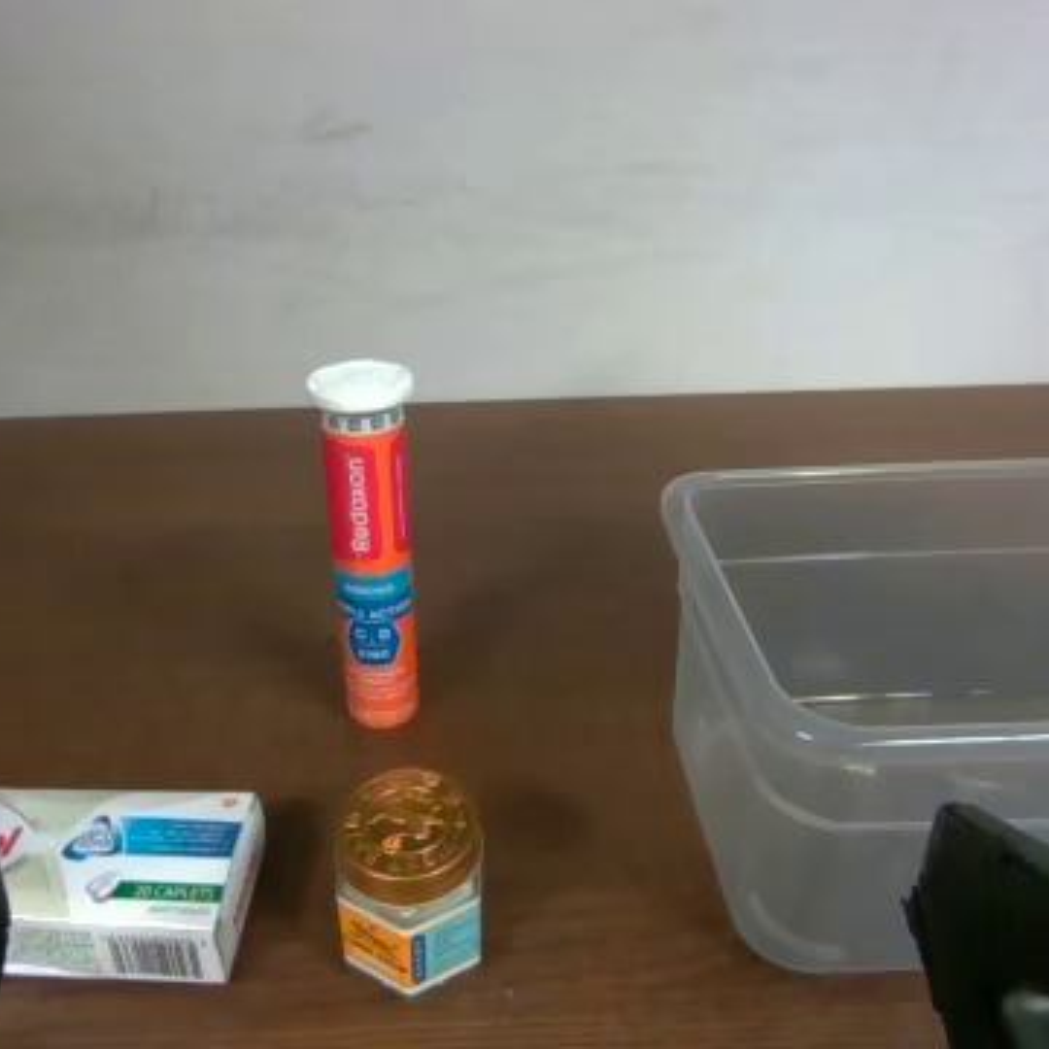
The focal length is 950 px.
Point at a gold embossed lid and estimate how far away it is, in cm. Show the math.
Pixel: (412, 846)
Edges: (339, 837), (479, 837)
Span in the image = 479 - 339 = 140 px
True span ≈ 3.7 cm
Depth = focal length * true span / span in the image = 950 * 3.7 / 140 = 25.1 cm
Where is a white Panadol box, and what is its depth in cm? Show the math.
Pixel: (126, 863)
Edges: (41, 975), (44, 791)
Span in the image = sqrt((44 - 41)^2 + (975 - 791)^2) = 184 px
True span ≈ 5.3 cm
Depth = focal length * true span / span in the image = 950 * 5.3 / 184 = 27.4 cm
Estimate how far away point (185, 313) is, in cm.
58.9
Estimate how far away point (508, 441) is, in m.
0.575
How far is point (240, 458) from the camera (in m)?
0.559
